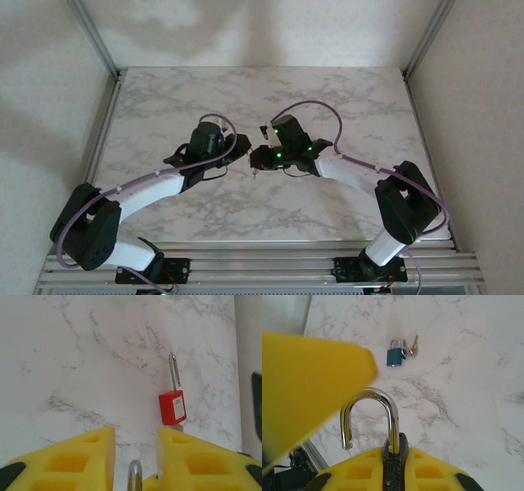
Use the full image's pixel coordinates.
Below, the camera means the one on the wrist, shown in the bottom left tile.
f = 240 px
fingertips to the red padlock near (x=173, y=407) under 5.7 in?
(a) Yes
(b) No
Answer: (b) No
